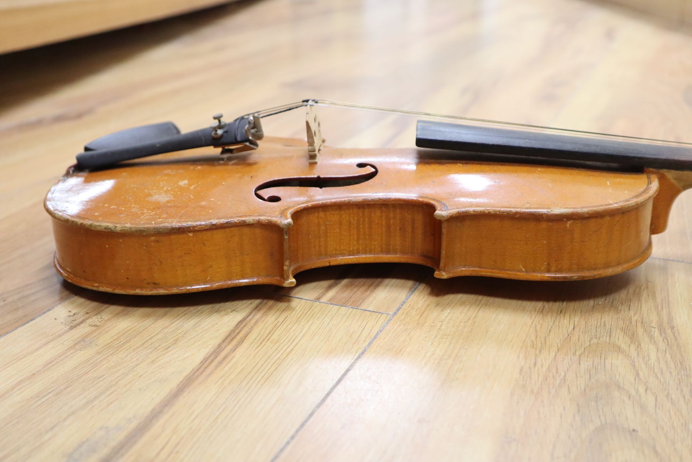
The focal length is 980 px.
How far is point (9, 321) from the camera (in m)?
0.537
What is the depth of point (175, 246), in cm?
52.0
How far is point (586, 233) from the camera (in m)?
0.517
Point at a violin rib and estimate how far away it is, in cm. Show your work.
Position in the image: (345, 221)
Edge pixels: (54, 221), (665, 211)
Span in pixels = √((665 - 54)² + (221 - 211)²) = 611 px
True span ≈ 33.2 cm
Distance from the camera = focal length · true span / span in pixels = 980 · 33.2 / 611 = 53.3 cm
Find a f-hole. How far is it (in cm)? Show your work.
Position in the image: (317, 182)
Edge pixels: (254, 191), (376, 172)
Span in pixels = √((376 - 254)² + (191 - 172)²) = 123 px
True span ≈ 7.1 cm
Distance from the camera = focal length · true span / span in pixels = 980 · 7.1 / 123 = 56.6 cm
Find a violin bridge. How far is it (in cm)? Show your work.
Position in the image: (312, 133)
Edge pixels: (311, 104), (314, 163)
Span in pixels = √((314 - 311)² + (163 - 104)²) = 59 px
True span ≈ 3.5 cm
Distance from the camera = focal length · true span / span in pixels = 980 · 3.5 / 59 = 58.1 cm
